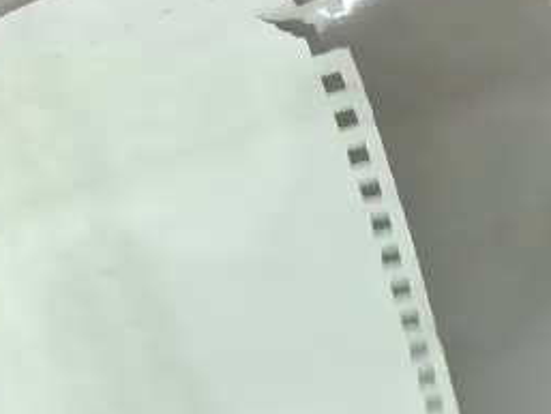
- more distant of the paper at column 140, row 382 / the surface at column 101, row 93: The paper at column 140, row 382
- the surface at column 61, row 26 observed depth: 169 mm
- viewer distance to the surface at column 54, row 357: 202 mm
